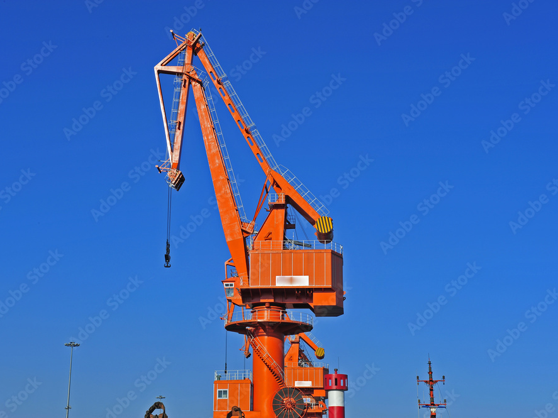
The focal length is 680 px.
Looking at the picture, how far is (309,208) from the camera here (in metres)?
70.9

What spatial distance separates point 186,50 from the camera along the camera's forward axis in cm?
7500

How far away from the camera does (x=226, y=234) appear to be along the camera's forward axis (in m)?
71.5

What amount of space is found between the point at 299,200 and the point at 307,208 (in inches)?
47.7

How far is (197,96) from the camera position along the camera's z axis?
243 ft

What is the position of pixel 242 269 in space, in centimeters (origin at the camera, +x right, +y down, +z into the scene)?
(-378, 626, 7019)

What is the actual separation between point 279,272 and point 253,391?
12121mm

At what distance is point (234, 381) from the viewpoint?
69547mm

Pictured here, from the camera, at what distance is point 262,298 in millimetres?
68418

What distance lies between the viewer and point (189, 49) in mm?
74881

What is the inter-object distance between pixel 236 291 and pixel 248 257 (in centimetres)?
380

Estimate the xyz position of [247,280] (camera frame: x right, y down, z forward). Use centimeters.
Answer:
(-321, 726, 6920)

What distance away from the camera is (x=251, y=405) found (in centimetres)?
6871

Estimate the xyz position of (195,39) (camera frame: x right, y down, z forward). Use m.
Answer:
(-9.16, -18.73, 74.65)

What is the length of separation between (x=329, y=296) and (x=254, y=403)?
13.0 metres

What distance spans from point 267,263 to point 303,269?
373cm

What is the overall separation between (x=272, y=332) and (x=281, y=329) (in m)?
1.12

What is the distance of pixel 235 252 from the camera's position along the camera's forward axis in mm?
70736
